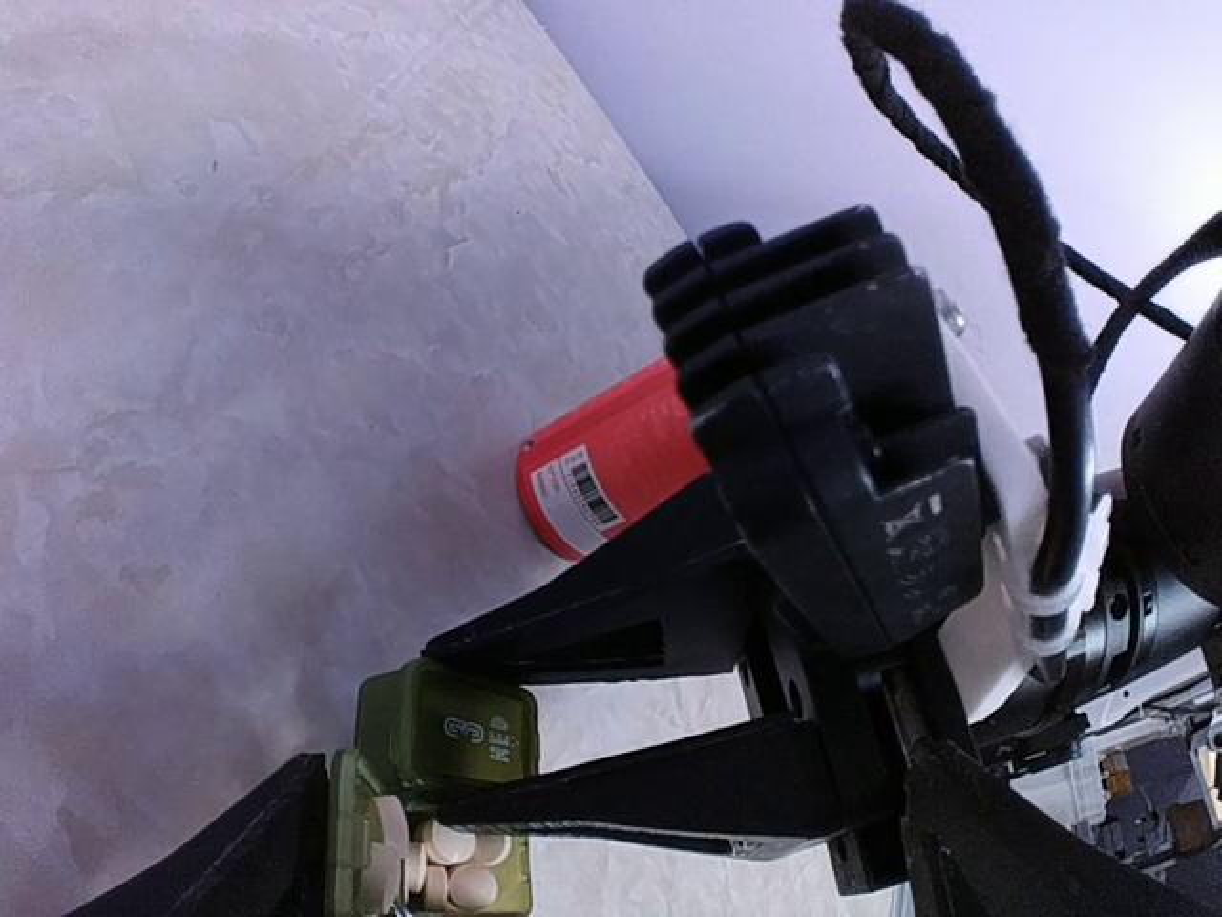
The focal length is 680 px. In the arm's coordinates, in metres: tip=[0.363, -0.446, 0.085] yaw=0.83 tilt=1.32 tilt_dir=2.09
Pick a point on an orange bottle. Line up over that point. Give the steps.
Orange bottle: at (611, 469)
Where the gripper would land: (456, 819)
Error right in the image ~ 0.040 m
Error up in the image ~ 0.110 m
Image right, in the arm's axes = (cos(yaw), sin(yaw)) = (cos(0.83), sin(0.83)) = (0.675, 0.738)
Image up, in the arm's axes = (-sin(yaw), cos(yaw)) = (-0.738, 0.675)
Move = error right * image right + error up * image up = 0.040 * (0.675, 0.738) + 0.110 * (-0.738, 0.675) = (-0.054, 0.104) m
New position = tip + move = (0.363, -0.446) + (-0.054, 0.104) = (0.309, -0.342) m
Distance to move = sqrt((-0.054)**2 + 0.104**2) = 0.117 m
Lined up to begin with (within 0.02 m)? 0.117 >= 0.02, so no
